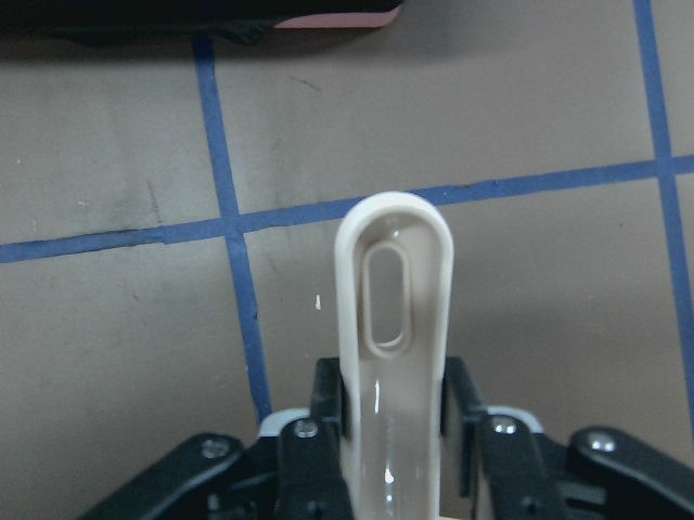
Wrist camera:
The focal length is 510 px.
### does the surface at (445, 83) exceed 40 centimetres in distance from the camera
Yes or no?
No.

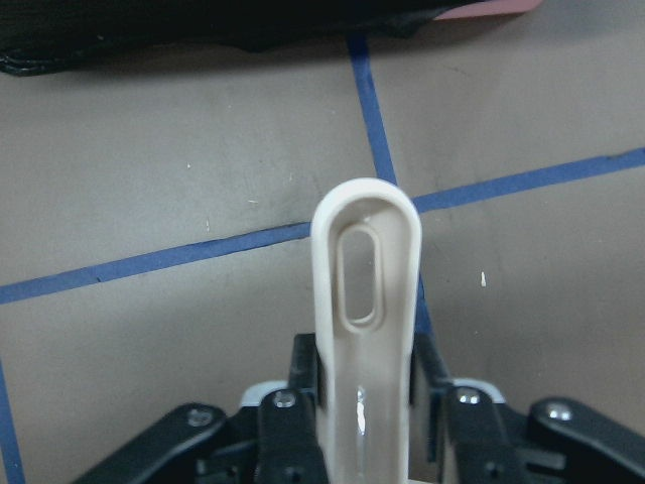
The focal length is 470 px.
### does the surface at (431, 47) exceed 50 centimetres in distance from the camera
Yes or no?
No.

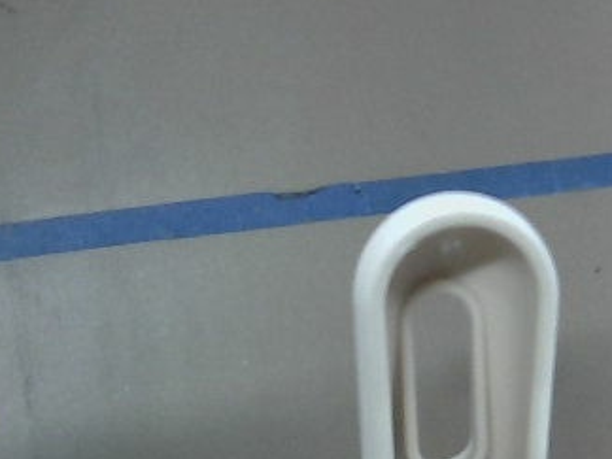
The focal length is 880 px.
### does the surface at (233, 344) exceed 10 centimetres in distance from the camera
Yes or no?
Yes.

